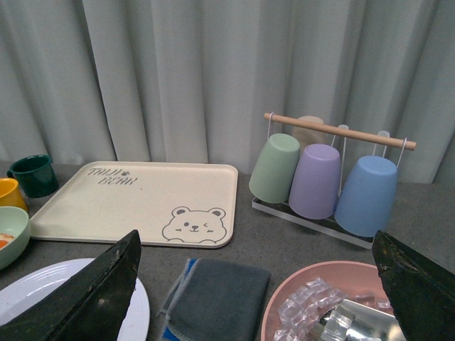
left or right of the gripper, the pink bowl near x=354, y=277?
right
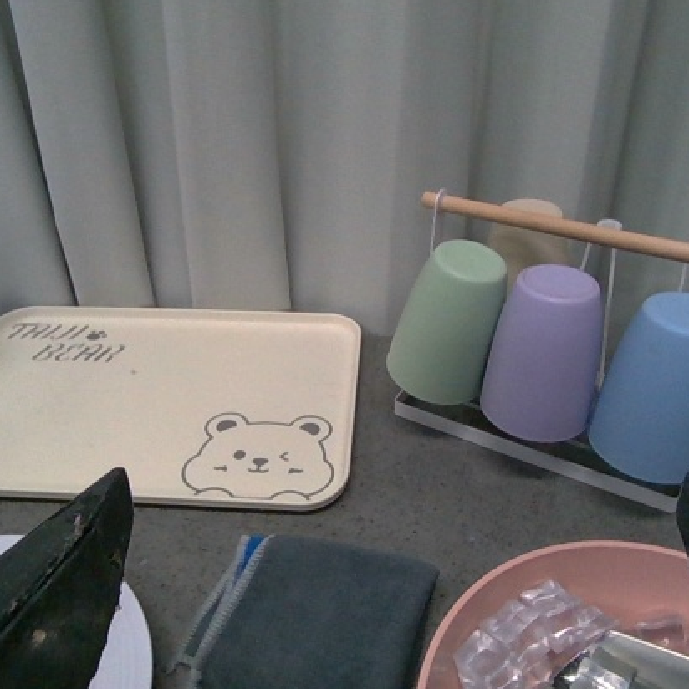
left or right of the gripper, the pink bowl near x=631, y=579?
right
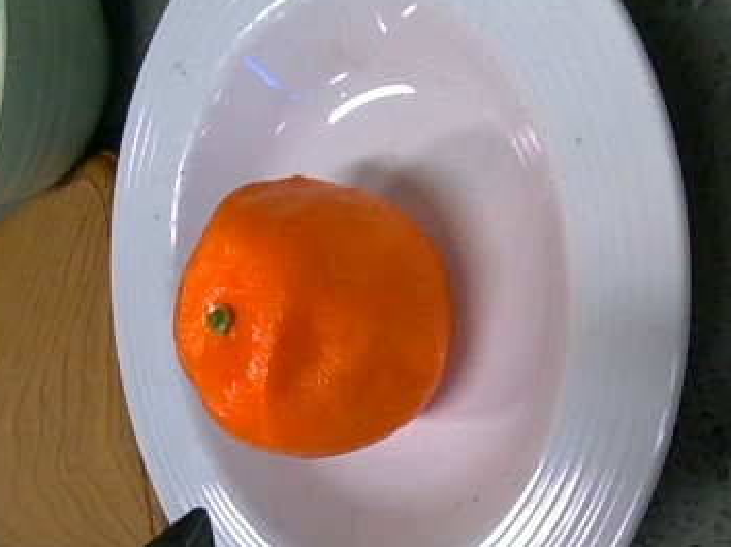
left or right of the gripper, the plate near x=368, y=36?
left
